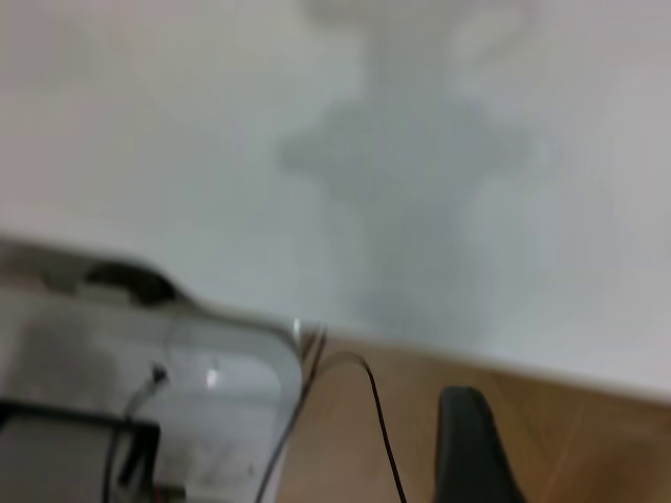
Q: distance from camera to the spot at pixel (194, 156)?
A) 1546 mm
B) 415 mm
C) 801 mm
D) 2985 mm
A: B
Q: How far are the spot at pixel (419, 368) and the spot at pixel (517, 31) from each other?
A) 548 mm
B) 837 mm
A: B
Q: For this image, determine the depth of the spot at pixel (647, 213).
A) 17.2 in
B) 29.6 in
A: A
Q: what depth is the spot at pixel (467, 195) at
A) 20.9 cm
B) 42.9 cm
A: B
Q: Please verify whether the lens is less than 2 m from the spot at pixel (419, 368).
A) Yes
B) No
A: A
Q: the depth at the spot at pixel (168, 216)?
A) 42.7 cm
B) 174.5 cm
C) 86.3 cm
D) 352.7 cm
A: A
